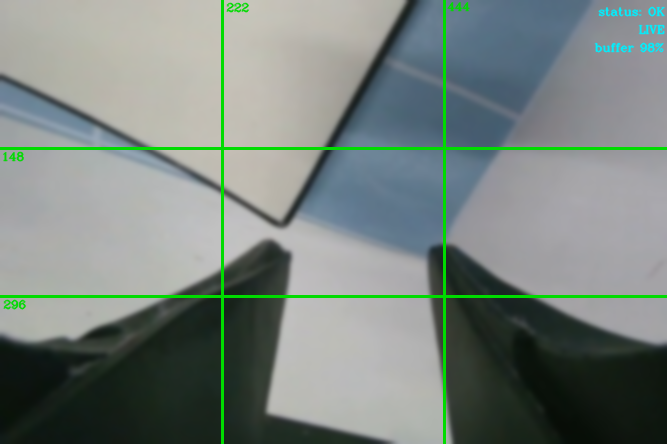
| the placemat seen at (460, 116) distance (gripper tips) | 0.071 meters. |
